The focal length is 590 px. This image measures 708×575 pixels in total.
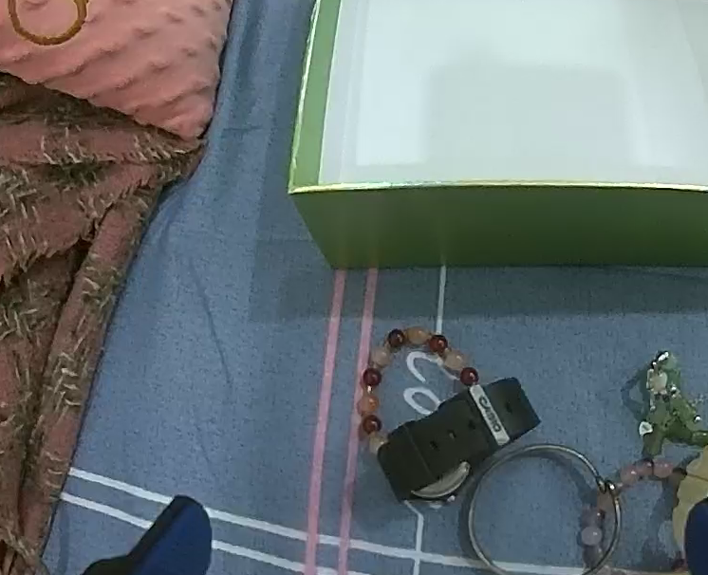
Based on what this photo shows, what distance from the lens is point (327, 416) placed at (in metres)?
0.24

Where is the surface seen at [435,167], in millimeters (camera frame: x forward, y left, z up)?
(275, -38, 58)

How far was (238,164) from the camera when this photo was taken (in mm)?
296

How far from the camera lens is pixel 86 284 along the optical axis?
0.862 feet

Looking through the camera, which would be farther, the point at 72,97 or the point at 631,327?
the point at 72,97

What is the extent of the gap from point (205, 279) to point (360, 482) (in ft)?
0.40

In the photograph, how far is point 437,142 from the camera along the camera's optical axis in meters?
0.28

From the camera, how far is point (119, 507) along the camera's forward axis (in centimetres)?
24.8

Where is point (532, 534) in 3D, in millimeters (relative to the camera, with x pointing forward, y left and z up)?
(213, -71, -100)

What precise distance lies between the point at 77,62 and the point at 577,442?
0.921 ft

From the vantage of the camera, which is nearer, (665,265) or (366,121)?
(665,265)

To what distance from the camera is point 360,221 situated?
0.718ft

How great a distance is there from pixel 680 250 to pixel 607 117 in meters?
0.09

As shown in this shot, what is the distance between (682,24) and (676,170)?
11.2cm

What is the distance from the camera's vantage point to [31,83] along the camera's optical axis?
24.0 centimetres

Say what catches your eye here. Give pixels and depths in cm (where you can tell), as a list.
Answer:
- metal bangle [541, 520]
- empty green box [588, 231]: 21.5 cm
- red bead bracelet [394, 344]
- black watch [456, 439]: 17.5 cm
- pink bead bracelet [598, 529]

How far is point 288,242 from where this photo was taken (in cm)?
27.6

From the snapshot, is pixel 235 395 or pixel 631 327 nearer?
pixel 631 327
